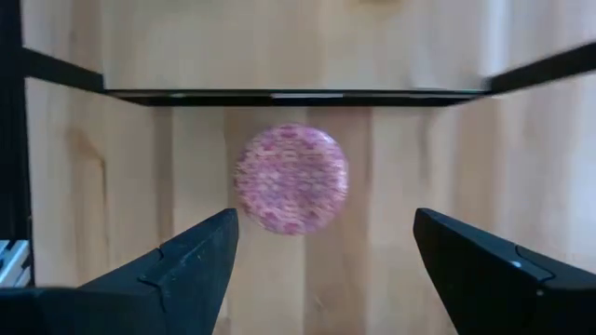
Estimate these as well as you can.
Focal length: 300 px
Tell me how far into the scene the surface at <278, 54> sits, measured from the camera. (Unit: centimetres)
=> 15.9
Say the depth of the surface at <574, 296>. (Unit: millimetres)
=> 52
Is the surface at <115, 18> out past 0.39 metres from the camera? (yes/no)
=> no
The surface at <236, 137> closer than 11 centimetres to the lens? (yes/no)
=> no
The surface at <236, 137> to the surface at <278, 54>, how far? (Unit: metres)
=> 0.067
